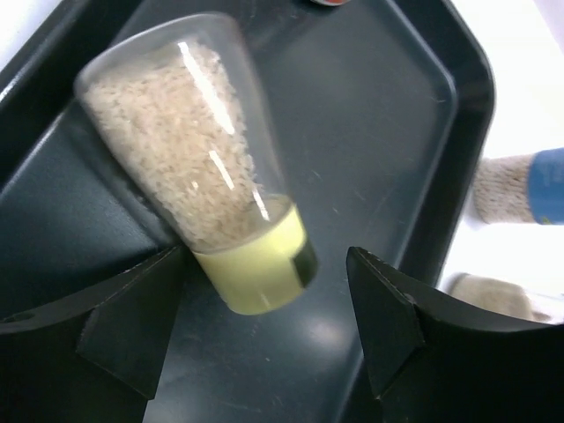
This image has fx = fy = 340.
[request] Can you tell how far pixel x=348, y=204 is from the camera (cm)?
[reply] approximately 22 centimeters
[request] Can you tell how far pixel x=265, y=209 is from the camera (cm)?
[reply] approximately 13 centimeters
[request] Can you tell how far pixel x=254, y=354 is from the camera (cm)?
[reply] approximately 18 centimeters
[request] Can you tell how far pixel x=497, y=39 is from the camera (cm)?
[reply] approximately 31 centimeters
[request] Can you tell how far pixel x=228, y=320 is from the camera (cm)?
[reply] approximately 17 centimeters
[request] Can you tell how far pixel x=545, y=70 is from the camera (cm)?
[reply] approximately 36 centimeters
